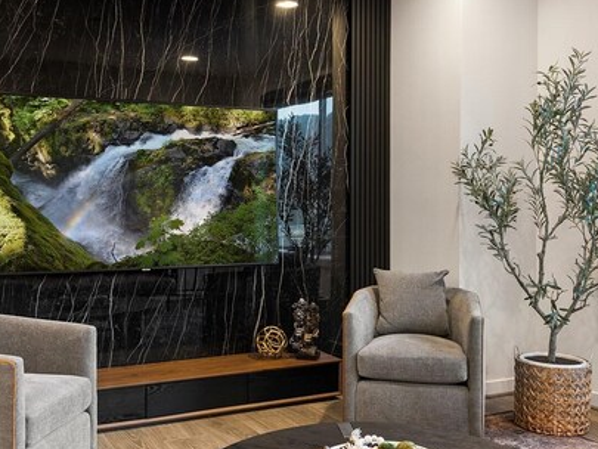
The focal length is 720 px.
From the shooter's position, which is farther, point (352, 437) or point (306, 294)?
point (306, 294)

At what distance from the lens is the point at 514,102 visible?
4532 mm

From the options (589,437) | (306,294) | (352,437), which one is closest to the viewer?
(352,437)

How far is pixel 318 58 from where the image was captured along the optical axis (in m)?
4.81

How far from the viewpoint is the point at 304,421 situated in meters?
3.99

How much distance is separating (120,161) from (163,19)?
2.99 ft

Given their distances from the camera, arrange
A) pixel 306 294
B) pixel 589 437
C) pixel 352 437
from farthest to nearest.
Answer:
pixel 306 294 > pixel 589 437 > pixel 352 437

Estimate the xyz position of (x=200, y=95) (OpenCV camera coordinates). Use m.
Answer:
(-0.60, -0.79, 4.39)

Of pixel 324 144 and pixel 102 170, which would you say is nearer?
pixel 102 170

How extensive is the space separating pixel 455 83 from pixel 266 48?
3.99 ft

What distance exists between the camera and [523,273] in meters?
4.57

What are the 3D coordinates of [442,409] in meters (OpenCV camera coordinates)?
(0.70, 0.91, 3.56)

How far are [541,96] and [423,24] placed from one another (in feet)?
3.05

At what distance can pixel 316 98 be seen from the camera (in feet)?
15.8

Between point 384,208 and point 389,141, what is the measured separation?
46cm

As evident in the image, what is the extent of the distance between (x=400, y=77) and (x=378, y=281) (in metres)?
1.50

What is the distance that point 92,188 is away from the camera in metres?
4.02

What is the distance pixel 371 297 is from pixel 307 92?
4.97 feet

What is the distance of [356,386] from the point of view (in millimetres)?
3659

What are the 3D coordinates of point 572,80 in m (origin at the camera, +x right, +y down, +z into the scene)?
(1.45, -0.77, 3.88)

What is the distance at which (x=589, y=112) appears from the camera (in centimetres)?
430

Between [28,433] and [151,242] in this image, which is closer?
[28,433]

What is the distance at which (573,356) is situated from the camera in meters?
4.12
